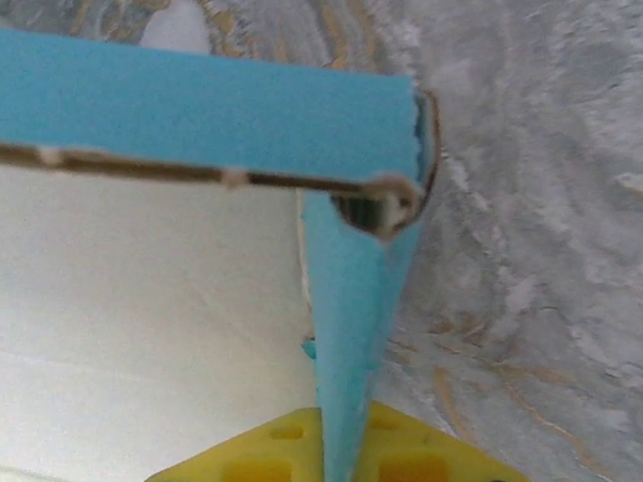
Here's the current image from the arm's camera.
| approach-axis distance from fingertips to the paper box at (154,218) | 5.0 cm |
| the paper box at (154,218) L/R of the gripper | left |
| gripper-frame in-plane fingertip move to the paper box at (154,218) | 4.7 cm to the left, 2.4 cm up |
